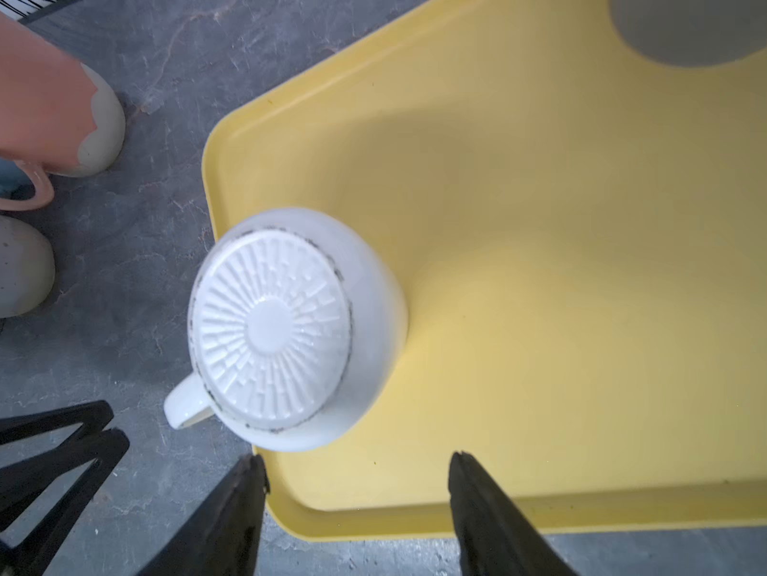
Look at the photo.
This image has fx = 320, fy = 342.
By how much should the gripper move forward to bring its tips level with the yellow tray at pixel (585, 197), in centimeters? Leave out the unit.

10.2

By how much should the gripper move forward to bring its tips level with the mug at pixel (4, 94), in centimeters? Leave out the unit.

17.4

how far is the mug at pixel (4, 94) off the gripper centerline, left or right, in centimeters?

left by 22.1

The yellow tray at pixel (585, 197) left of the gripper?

no

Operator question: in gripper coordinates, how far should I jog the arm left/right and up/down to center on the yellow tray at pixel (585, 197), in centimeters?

right by 11.9, up by 5.2

